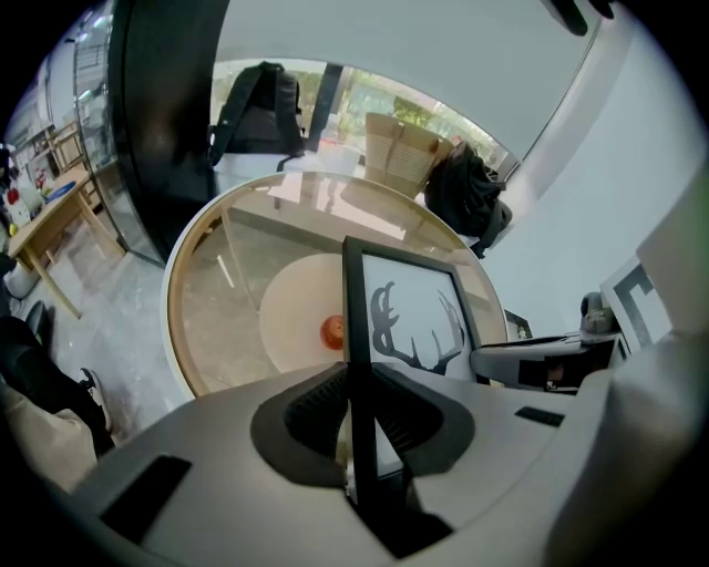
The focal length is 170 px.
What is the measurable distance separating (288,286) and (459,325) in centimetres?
41.7

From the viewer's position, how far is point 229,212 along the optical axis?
248mm

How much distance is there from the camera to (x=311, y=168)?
1.742ft

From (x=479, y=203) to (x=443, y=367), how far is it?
603 millimetres

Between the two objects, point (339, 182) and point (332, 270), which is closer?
point (339, 182)

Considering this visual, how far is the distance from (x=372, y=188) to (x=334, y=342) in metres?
0.429

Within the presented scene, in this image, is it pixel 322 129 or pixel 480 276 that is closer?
pixel 480 276

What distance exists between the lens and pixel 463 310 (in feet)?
0.502

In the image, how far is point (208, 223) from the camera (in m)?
0.204

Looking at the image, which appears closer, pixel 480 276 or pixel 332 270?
pixel 480 276

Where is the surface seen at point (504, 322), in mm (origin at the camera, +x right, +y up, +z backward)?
(307, -86, -272)

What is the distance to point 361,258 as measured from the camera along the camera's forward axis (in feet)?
0.453

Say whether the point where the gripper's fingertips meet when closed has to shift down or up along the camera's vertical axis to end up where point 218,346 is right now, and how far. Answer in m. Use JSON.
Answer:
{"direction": "down", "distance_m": 0.155}

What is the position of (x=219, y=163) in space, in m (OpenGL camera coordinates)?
(-0.567, 0.495, -0.496)

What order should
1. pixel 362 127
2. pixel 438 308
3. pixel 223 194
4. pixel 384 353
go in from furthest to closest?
1. pixel 362 127
2. pixel 223 194
3. pixel 438 308
4. pixel 384 353

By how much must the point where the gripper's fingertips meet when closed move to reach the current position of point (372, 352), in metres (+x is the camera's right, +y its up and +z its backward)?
(0.004, 0.002, -0.005)

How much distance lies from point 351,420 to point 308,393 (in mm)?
53

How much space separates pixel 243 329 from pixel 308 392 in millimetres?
561

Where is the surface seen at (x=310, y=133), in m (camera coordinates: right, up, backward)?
(-0.200, 0.662, -0.589)

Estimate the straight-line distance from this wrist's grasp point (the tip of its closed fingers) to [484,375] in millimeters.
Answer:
115

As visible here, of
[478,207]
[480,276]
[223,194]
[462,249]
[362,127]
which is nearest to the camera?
[223,194]

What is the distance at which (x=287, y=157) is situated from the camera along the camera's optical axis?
536 millimetres

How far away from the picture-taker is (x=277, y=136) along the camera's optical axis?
463mm

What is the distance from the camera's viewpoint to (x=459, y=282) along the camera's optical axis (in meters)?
0.167

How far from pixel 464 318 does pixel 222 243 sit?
90.5 cm

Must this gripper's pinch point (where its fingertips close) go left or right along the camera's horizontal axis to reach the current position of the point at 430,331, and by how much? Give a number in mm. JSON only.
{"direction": "right", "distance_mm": 57}

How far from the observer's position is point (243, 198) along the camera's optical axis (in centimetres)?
26.8
